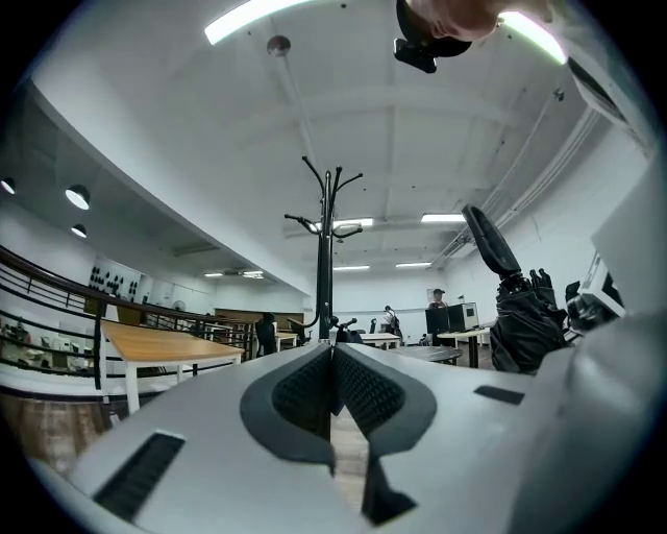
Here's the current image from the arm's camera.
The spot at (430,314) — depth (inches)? 111.8 in.
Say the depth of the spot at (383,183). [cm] 310.4 cm.
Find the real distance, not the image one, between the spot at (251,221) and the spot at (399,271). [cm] 582.2 cm.
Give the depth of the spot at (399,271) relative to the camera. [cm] 647.1 cm.
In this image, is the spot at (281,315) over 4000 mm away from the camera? Yes.
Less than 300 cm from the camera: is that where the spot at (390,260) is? No.
